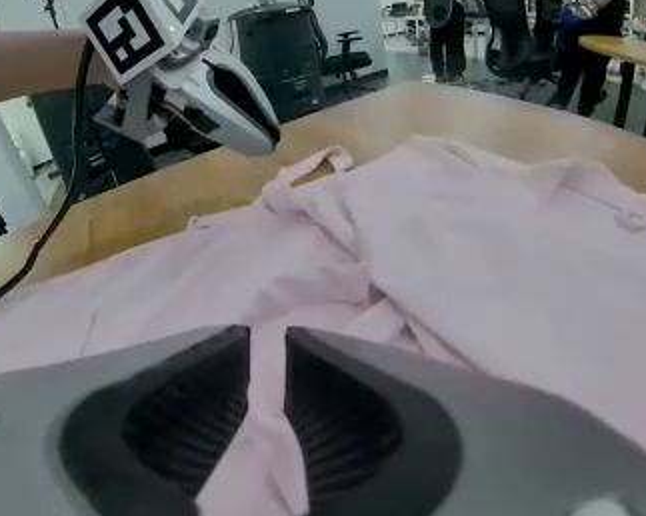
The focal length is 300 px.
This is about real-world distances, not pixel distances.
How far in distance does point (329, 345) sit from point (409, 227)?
202 mm

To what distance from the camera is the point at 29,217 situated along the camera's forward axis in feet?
4.21

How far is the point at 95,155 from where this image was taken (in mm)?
1448

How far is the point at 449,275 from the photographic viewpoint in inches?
9.41

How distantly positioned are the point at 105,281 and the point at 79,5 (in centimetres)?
259.2

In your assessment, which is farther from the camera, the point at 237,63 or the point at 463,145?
the point at 463,145

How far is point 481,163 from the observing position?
1.102ft

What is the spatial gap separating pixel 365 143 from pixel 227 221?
0.825ft

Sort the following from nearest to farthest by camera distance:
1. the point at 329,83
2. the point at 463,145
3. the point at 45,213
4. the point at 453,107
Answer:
the point at 463,145 → the point at 453,107 → the point at 45,213 → the point at 329,83

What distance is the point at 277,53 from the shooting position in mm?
1829

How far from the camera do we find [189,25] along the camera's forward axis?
0.16 metres

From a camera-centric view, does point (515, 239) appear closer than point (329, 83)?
Yes

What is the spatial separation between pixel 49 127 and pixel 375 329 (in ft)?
6.79

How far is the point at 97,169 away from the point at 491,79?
413.7 centimetres

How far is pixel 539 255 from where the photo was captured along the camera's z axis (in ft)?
0.78

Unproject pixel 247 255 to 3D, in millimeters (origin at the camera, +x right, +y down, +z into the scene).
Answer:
(-65, -1, 257)

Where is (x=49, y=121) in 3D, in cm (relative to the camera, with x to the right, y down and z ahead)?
(-160.4, -72.9, 118.9)

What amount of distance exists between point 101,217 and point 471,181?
48.1 centimetres

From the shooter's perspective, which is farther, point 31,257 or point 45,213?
point 45,213

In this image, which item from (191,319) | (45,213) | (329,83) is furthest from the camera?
(329,83)

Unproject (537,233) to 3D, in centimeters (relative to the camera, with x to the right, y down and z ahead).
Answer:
(19.4, -1.4, 25.6)

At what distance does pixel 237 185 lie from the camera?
381 mm

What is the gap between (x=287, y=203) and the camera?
29.8cm
